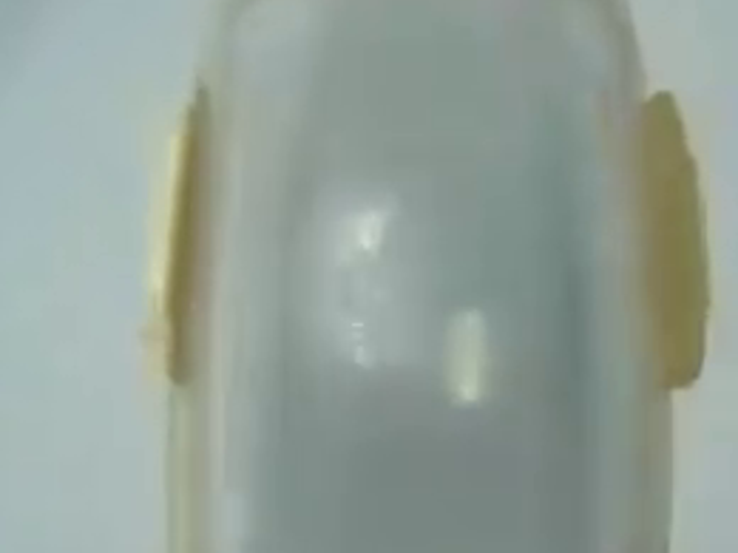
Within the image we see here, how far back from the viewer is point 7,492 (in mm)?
222

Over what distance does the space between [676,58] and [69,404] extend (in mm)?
298

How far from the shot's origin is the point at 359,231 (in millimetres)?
174

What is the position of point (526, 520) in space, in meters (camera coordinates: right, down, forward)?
(0.044, 0.068, 0.153)

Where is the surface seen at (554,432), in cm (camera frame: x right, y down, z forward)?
(5.2, 4.3, 15.9)

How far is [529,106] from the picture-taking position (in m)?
0.176

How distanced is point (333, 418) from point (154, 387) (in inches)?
3.73

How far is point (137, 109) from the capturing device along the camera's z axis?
259 mm

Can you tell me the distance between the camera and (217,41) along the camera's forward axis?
0.857 feet

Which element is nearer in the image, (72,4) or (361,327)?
(361,327)

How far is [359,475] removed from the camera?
160mm

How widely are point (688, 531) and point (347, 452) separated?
12.8 centimetres

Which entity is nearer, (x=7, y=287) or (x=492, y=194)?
(x=492, y=194)

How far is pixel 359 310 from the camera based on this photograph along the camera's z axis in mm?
169

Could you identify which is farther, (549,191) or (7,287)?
(7,287)

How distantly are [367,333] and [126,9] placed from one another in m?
0.236

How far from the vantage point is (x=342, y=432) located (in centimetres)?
16.3

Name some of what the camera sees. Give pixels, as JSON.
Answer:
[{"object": "clear plastic container", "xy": [418, 302]}]
